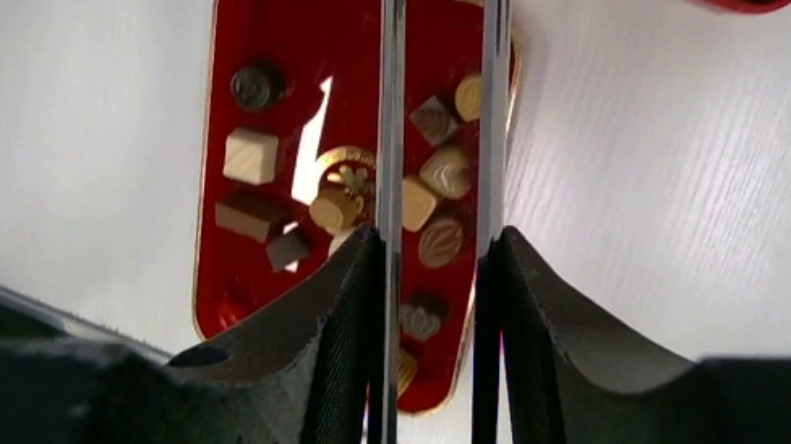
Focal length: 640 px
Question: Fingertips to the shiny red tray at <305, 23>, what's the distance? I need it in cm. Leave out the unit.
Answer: 22.8

